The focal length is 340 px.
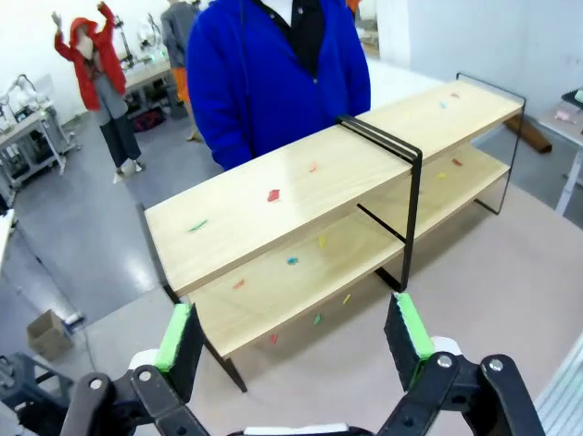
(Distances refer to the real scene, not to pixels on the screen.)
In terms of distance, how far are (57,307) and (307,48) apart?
2.065 meters

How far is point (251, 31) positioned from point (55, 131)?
3.923 meters

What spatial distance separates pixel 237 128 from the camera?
769mm

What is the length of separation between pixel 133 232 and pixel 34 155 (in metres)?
2.502

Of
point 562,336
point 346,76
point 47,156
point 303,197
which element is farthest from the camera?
point 47,156

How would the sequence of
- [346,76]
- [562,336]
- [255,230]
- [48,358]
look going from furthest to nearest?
[48,358]
[346,76]
[562,336]
[255,230]

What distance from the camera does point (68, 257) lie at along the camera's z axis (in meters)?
2.091

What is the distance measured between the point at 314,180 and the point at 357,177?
0.064 metres

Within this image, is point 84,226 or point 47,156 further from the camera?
point 47,156

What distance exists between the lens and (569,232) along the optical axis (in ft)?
2.415

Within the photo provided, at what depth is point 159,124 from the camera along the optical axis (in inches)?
141.75

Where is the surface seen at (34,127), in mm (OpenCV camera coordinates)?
(-2865, -1027, 2884)

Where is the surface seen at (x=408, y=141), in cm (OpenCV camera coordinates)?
(20.3, -13.4, 55.1)

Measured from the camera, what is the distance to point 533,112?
2.688 m

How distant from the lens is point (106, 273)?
192.1 centimetres

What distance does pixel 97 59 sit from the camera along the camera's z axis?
2.144 meters

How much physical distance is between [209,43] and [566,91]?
332.1cm

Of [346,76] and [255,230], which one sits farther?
[346,76]

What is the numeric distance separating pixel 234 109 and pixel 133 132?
238.9 centimetres

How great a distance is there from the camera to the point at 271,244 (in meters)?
0.423

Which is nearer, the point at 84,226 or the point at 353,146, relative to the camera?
the point at 353,146

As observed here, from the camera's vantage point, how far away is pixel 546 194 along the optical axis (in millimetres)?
2000

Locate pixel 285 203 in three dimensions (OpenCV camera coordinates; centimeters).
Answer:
(-0.8, -2.1, 47.3)
